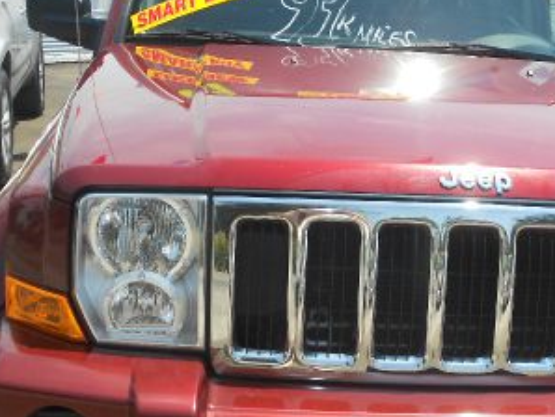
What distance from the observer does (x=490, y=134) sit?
2315 mm

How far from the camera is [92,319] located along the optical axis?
7.18 feet

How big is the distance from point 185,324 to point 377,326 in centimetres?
39

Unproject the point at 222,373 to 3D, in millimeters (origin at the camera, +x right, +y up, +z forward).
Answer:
(-110, -332, 2161)

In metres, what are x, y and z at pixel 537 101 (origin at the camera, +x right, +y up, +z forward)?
(0.66, 0.27, 2.67)

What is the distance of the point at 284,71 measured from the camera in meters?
2.88

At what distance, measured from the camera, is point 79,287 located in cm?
219

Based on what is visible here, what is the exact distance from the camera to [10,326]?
88.4 inches

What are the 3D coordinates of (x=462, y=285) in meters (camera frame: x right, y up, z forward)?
(0.38, -0.16, 2.17)

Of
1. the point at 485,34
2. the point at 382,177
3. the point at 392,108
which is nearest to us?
the point at 382,177

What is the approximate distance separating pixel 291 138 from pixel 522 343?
0.65 m

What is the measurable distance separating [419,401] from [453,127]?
625 mm

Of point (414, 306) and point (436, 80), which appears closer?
point (414, 306)

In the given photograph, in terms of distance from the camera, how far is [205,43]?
3.25 meters

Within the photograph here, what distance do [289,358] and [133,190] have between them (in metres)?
0.46

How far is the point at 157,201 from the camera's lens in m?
2.15

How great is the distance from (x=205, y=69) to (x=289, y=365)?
3.40ft

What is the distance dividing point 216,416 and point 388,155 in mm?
618

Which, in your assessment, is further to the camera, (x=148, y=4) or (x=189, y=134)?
(x=148, y=4)

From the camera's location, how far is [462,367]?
7.16 feet

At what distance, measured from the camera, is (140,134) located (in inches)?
90.6

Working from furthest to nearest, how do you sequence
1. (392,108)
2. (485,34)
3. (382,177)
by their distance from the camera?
1. (485,34)
2. (392,108)
3. (382,177)
